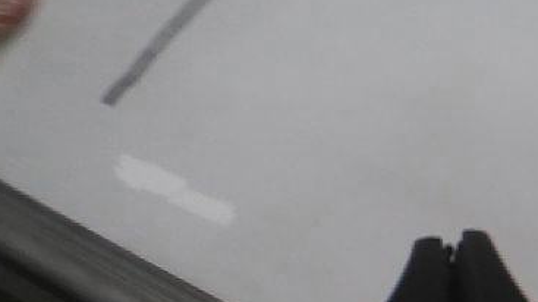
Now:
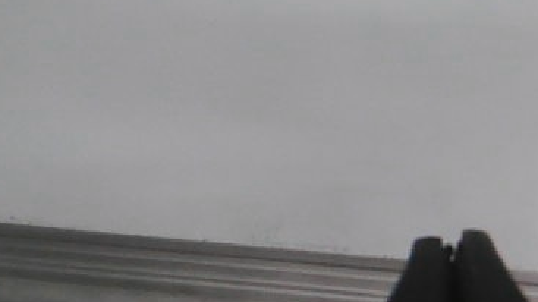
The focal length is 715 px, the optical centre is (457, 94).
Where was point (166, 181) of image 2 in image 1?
out of view
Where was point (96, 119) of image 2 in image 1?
out of view
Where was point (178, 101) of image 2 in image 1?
out of view
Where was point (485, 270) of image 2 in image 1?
on the gripper
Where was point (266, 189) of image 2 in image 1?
out of view
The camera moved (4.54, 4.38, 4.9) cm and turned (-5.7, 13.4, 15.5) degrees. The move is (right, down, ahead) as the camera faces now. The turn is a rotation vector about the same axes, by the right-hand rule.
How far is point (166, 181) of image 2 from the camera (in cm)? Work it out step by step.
In image 1: out of view, so can't triangulate
Estimated depth ~ 17.3 cm
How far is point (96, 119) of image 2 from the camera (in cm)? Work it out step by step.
In image 1: out of view, so can't triangulate
Estimated depth ~ 17.5 cm
